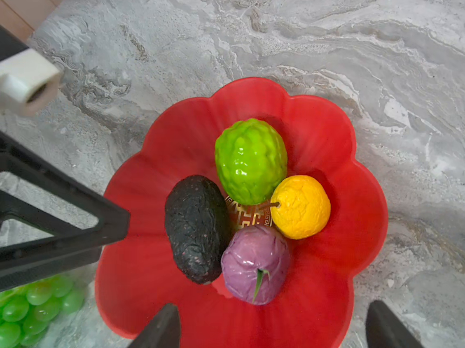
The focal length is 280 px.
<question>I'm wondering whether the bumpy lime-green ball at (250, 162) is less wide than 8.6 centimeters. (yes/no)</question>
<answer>Yes.</answer>
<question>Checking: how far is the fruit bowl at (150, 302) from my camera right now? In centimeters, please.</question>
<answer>The fruit bowl at (150, 302) sits about 22.9 centimeters away.</answer>
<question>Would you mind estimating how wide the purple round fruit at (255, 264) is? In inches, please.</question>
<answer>I'd put it at 2.0 inches.</answer>
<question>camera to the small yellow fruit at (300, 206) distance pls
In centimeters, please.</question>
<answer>22.0 centimeters, roughly.</answer>
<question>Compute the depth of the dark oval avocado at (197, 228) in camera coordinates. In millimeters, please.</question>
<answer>232 millimeters from the camera.</answer>
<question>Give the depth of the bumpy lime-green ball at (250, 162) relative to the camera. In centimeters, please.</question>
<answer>I'd say 23.1 centimeters.</answer>
